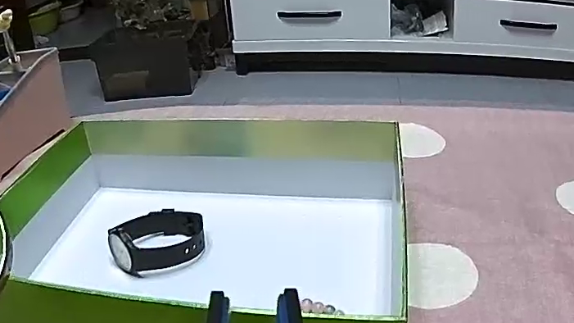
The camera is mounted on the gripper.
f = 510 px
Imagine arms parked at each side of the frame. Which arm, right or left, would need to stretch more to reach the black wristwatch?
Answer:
right
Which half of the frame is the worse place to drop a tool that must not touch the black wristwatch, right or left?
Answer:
left
